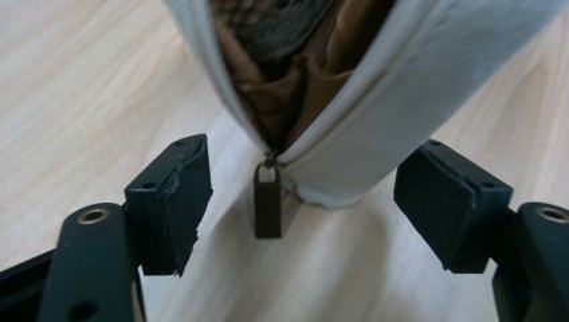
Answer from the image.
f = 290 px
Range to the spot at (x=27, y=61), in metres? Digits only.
0.154
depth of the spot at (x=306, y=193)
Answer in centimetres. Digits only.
11.2
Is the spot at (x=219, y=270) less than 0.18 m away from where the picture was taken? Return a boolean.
true
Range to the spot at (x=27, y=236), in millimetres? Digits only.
111
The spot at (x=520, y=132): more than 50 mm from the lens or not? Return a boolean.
true
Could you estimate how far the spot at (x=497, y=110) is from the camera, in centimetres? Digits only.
13.6
